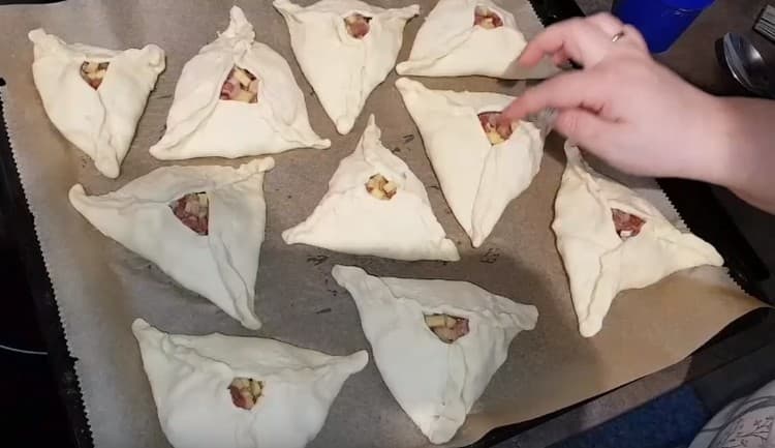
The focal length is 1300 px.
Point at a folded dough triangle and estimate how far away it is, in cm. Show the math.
Pixel: (181, 243)
Edges: (73, 185), (257, 256)
Span in pixels = √((257 − 73)² + (256 − 185)²) = 197 px
True span ≈ 14.0 cm
Depth = focal length × true span ÷ span in pixels = 1300 × 14.0 ÷ 197 = 92.4 cm
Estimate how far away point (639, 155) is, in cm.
87.7
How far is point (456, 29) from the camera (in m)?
1.05
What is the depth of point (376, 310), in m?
0.92
